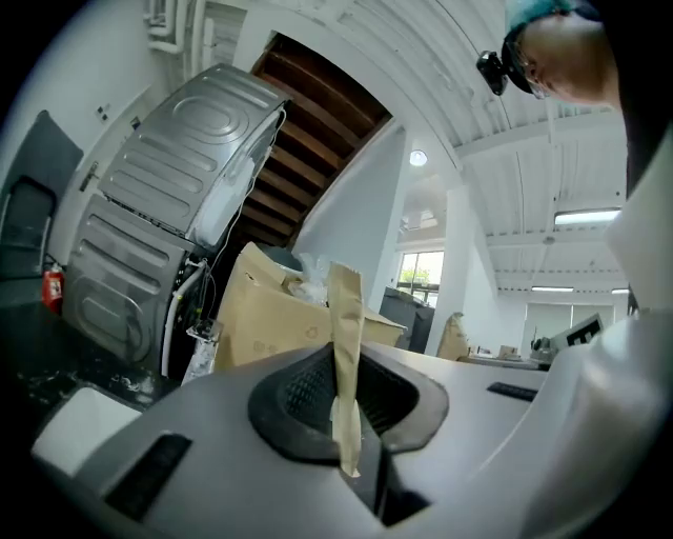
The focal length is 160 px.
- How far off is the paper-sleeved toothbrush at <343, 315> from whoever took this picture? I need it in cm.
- About 9.0 centimeters
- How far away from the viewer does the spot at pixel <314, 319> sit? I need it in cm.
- About 35.5 centimeters
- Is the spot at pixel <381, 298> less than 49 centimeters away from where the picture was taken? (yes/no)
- No
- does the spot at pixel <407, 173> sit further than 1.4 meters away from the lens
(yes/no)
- No
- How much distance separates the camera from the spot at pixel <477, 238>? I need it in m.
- About 2.009 meters
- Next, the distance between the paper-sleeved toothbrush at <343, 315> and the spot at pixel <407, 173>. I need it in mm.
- About 1276 millimeters
